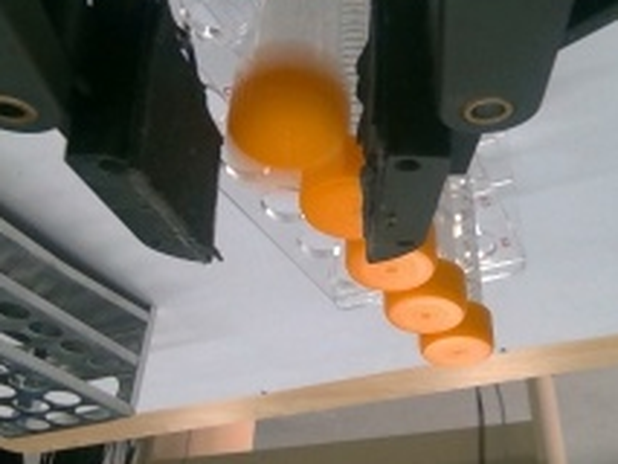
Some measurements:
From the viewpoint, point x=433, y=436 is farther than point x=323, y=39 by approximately 1503 millimetres.
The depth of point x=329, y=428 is 2502 millimetres.
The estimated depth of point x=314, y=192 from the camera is 106 millimetres.
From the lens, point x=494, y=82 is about 63 millimetres away.
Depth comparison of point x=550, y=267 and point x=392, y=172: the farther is point x=550, y=267.
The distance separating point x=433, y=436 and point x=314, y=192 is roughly 1617 millimetres.
